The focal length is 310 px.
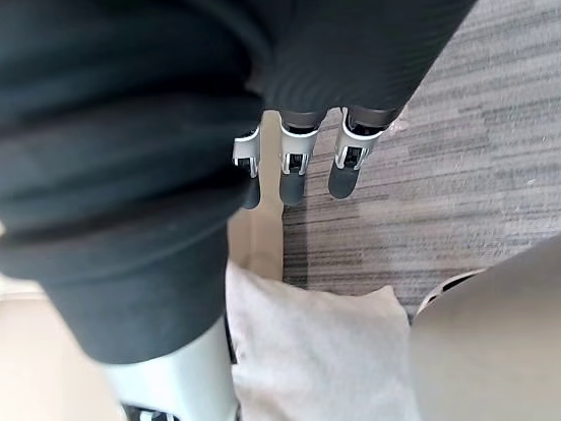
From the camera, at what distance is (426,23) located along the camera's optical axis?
65mm

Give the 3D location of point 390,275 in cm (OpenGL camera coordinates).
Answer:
(20.8, -12.3, -58.6)

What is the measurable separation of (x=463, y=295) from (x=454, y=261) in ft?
1.646

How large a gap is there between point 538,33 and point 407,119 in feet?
0.896

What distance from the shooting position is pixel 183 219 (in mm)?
53

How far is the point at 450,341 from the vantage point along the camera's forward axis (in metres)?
0.112

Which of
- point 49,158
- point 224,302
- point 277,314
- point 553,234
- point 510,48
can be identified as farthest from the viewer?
point 510,48

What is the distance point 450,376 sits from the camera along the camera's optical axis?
0.111 meters

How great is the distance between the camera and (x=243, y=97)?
5.7cm

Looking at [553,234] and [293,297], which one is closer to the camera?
[293,297]

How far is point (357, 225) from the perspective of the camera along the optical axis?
0.638 m

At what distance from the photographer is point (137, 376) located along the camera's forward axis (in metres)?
0.060

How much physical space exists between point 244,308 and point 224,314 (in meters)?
0.241

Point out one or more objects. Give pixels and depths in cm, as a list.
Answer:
- grey cushion (324,363): 31.5 cm

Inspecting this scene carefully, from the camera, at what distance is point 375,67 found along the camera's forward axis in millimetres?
73

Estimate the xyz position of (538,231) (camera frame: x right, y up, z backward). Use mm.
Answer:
(421, -35, -519)

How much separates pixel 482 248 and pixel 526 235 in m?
0.067

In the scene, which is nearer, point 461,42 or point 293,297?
point 293,297
